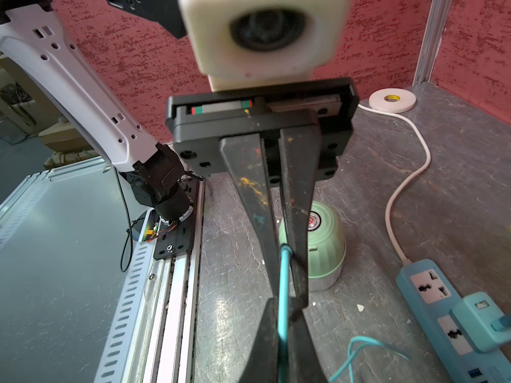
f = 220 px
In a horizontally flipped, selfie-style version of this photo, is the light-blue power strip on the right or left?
left
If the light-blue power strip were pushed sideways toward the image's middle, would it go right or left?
left
